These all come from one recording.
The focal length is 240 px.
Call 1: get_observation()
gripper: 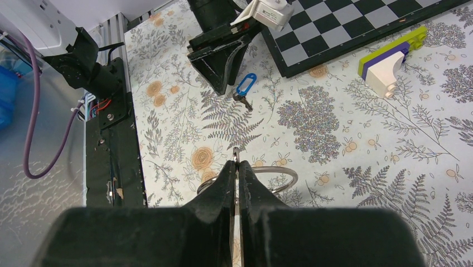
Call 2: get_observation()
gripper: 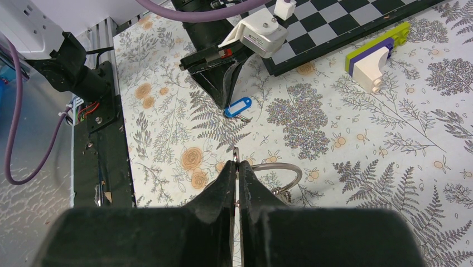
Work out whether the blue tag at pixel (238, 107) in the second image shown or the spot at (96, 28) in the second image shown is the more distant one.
the spot at (96, 28) in the second image shown

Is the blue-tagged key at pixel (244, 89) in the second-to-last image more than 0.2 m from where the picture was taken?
yes

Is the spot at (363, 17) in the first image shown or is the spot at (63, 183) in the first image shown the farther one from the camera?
the spot at (63, 183) in the first image shown

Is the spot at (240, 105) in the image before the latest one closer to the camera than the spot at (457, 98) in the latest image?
no

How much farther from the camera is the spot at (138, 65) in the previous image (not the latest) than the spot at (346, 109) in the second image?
0.223 m

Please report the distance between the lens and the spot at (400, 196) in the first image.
~0.284 m

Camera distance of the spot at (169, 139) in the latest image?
~0.426 m

